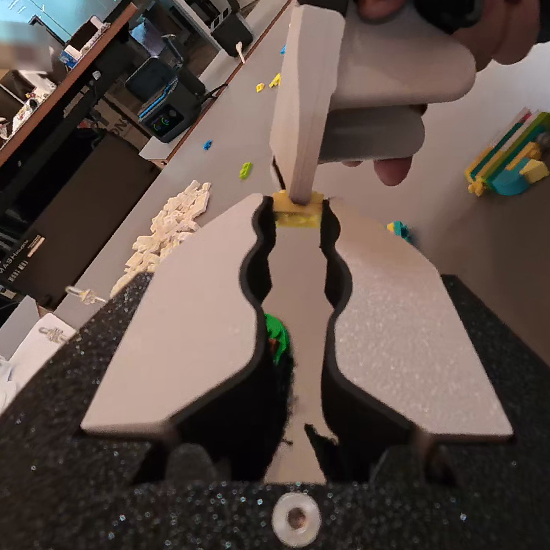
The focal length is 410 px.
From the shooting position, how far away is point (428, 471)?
0.066 metres

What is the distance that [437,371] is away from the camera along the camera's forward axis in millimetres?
73

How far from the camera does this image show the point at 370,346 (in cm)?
7.8

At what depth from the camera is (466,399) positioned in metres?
0.069

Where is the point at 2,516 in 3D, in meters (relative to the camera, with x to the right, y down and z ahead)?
(-0.035, 0.030, 0.058)

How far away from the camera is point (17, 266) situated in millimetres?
592

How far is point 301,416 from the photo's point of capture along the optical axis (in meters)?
0.188

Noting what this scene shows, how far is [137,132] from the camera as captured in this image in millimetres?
3593

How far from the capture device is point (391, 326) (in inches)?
3.20

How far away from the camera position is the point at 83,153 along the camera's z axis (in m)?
1.663

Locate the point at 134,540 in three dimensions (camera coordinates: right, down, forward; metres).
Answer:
(-0.016, 0.030, 0.052)
